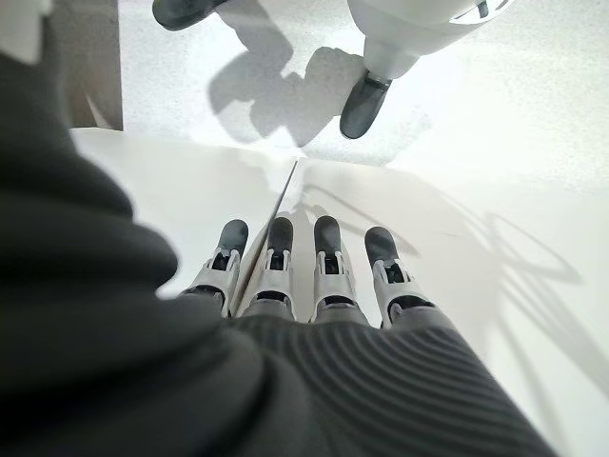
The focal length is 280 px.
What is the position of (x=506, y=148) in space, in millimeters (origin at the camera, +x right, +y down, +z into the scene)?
(461, -171, 570)

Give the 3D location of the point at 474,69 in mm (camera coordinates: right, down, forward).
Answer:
(368, -307, 530)

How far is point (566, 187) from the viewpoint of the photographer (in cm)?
57.9

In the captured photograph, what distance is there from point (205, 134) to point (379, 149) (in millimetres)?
368

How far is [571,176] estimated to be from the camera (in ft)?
1.875

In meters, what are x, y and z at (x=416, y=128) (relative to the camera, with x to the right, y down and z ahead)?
(0.280, -0.213, 0.579)

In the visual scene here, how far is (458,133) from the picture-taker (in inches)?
22.56

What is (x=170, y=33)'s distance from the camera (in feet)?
1.728

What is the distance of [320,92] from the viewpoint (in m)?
0.551

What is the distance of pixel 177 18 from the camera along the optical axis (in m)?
0.496

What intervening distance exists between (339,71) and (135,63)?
390mm

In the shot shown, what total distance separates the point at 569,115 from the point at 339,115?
1.456 feet

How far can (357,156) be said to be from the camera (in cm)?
61.1

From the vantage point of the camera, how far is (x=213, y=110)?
57.0cm

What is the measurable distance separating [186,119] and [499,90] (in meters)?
0.614

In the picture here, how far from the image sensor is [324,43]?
51.1 centimetres

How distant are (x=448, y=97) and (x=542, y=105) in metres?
0.179

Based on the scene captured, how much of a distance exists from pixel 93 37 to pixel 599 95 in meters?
0.968
